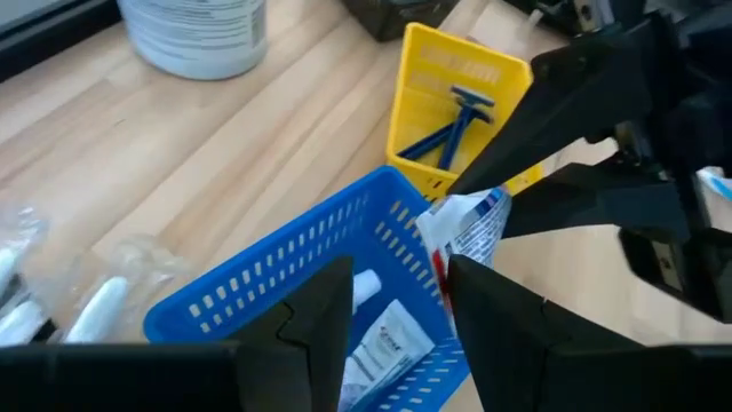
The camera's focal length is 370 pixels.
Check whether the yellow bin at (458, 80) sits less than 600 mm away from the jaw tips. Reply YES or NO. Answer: YES.
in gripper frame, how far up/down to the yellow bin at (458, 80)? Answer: Up: 51 mm.
